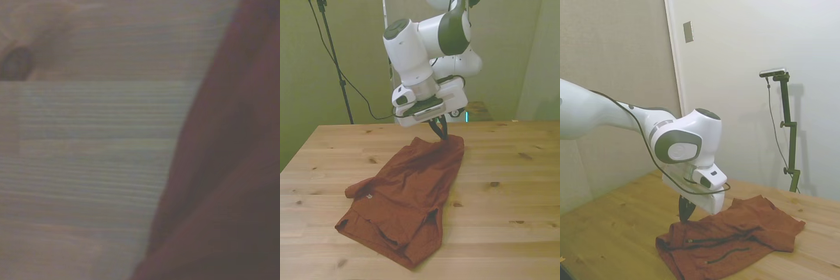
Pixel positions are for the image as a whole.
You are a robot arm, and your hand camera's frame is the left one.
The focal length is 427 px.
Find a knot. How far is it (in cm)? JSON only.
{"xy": [13, 62], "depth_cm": 26.8}
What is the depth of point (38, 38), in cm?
26.1
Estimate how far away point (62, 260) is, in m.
0.265
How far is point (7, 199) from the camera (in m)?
0.276
